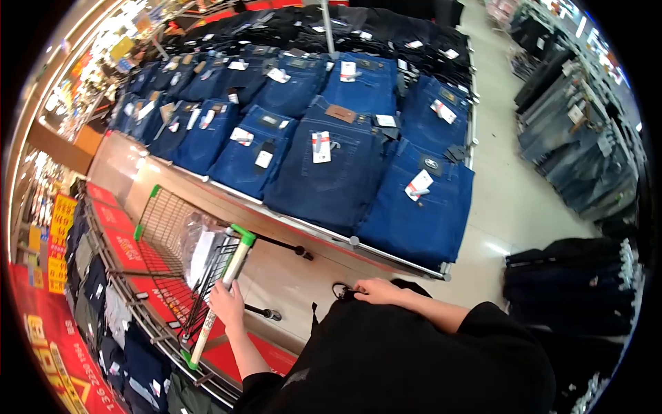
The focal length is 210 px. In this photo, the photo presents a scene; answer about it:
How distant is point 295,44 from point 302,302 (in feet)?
4.941

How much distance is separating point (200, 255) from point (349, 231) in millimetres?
742

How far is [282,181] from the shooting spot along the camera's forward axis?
618mm

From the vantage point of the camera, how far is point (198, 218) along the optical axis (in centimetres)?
97.0

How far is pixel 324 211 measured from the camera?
1.956ft

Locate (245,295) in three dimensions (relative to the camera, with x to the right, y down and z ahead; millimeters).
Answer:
(-576, 546, 1298)

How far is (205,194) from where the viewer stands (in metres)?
1.477

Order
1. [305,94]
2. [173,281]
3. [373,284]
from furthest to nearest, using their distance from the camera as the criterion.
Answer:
[173,281], [305,94], [373,284]

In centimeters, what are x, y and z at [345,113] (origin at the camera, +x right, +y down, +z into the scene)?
(4.8, -31.0, 59.8)

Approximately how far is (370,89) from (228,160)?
57.3cm

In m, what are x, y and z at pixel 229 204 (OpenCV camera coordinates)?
(-0.810, -0.082, 1.575)

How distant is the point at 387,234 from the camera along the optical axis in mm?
567

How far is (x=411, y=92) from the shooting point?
676mm

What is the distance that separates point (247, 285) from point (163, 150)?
3.268 ft

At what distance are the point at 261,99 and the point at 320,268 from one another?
3.365ft

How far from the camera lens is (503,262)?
1.146m

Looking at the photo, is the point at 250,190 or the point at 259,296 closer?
the point at 250,190

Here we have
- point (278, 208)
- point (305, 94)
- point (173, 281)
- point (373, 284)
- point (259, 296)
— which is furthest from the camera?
point (259, 296)

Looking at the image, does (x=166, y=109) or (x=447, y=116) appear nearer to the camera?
(x=447, y=116)

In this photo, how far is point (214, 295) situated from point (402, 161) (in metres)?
0.635

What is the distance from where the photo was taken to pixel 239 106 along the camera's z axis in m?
0.743

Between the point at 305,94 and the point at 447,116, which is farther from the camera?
the point at 305,94

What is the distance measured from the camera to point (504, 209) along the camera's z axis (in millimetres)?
1333
